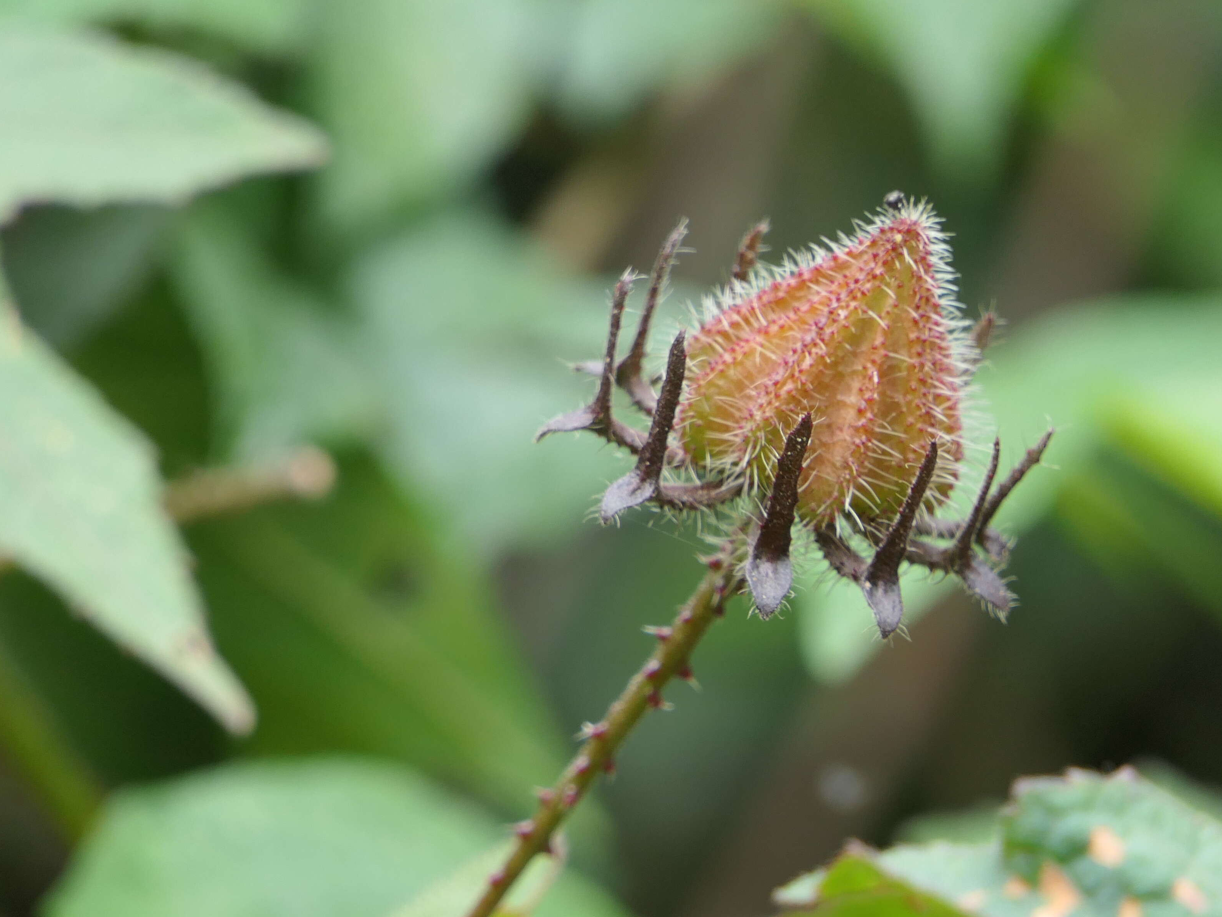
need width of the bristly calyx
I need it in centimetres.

approx. 2.3 centimeters

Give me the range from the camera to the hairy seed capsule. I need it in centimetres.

approx. 12.5 centimeters

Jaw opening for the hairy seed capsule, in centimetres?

approx. 1.6 centimeters

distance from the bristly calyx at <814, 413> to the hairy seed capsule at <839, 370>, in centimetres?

approx. 0.4 centimeters

